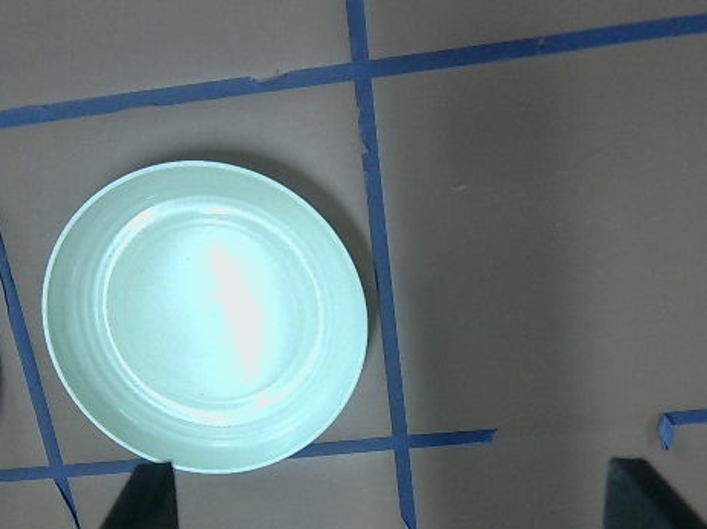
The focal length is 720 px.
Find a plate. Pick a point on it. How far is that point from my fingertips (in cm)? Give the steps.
Where the fingertips would meet: at (389, 477), depth ~ 15.9 cm
Plate: at (205, 309), depth ~ 44.5 cm
Ahead = object depth - fingertip depth = 44.5 - 15.9 = 28.6 cm
Right of the fingertips ~ -9.4 cm
Down from the fingertips ~ -3.5 cm
Total distance = sqrt(ahead**2 + right**2 + down**2) = sqrt(28.6**2 + (-9.4)**2 + (-3.5)**2) = 30.3 cm
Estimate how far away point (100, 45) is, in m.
0.41
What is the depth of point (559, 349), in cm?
44.7
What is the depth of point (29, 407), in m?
0.48
